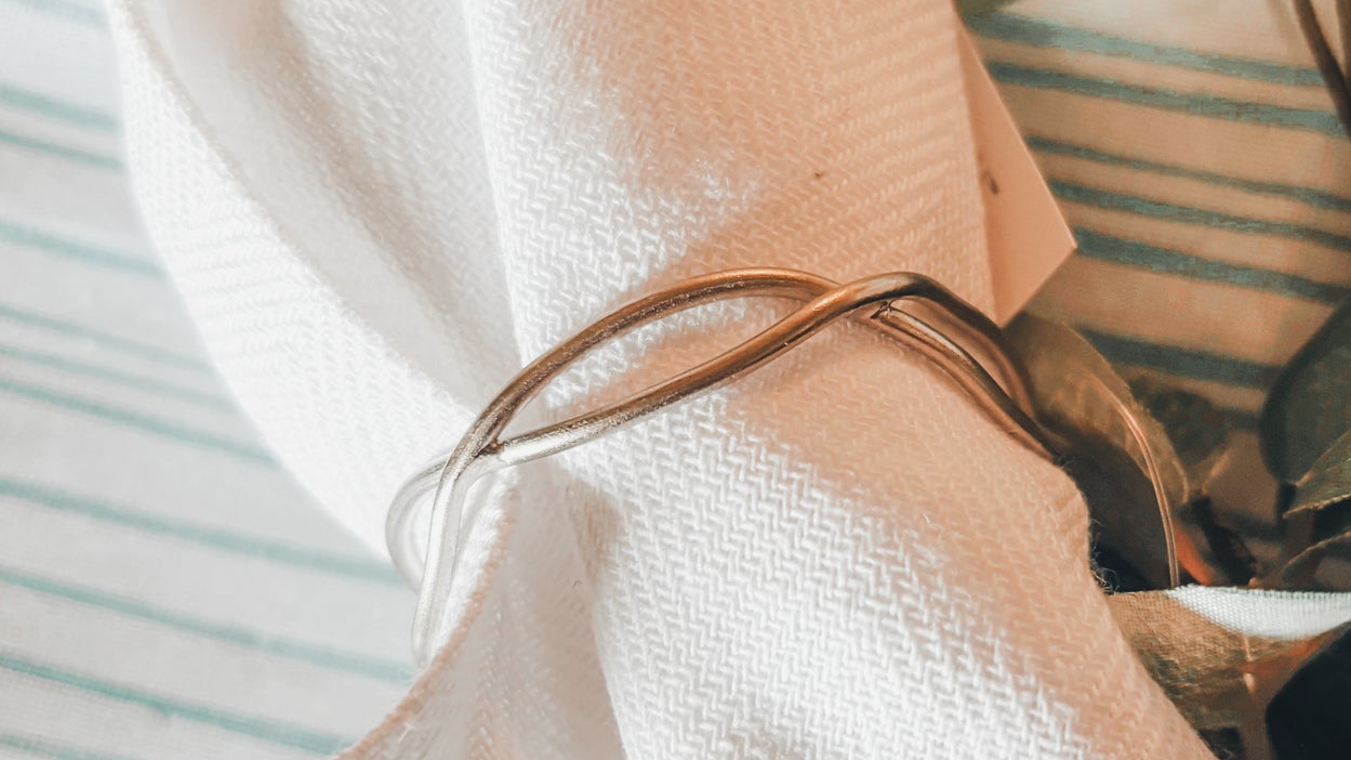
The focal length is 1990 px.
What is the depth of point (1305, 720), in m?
0.14
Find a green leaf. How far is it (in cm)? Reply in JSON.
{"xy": [1247, 637], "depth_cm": 12.6}
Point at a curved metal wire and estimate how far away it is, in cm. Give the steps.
Position in the image: (811, 313)
Endpoints: (393, 501), (993, 326)
Apparent size = √((993 - 393)² + (501 - 326)²) = 625 px
Real size ≈ 4.0 cm
Distance = focal length · real size / apparent size = 1990 · 4.0 / 625 = 12.7 cm
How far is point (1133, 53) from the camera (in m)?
0.16
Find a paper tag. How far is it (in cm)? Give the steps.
Position in the image: (1011, 197)
Endpoints: (964, 29), (1034, 295)
Apparent size = √((1034 - 964)² + (295 - 29)²) = 275 px
Real size ≈ 2.1 cm
Distance = focal length · real size / apparent size = 1990 · 2.1 / 275 = 15.2 cm
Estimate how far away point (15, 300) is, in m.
0.17
